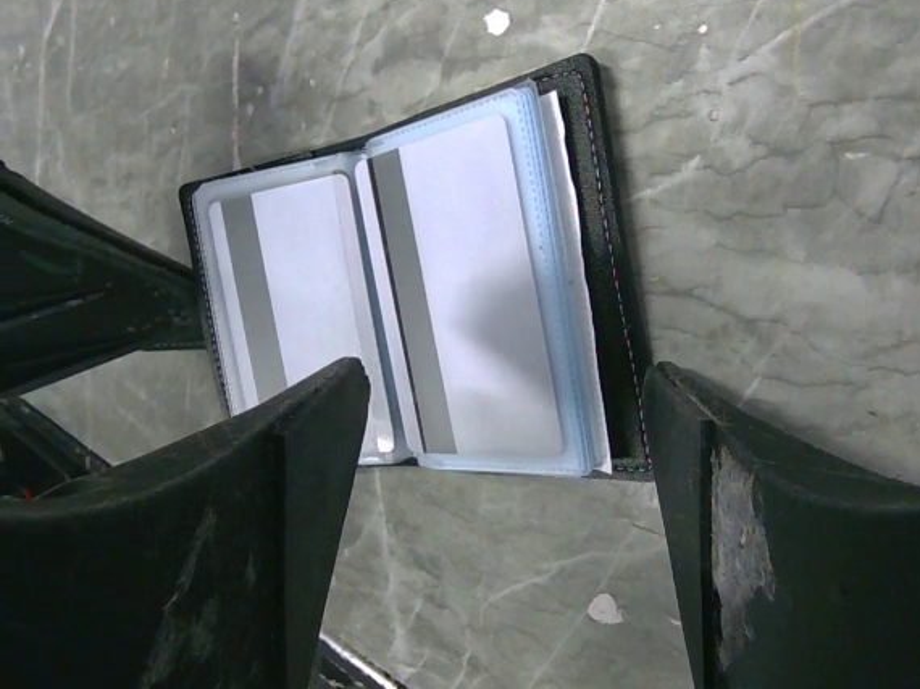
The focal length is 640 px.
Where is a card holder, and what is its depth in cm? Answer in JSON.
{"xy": [583, 297], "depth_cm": 15.1}
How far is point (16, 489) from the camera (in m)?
0.382
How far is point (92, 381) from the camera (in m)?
0.339
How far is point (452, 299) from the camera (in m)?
0.169
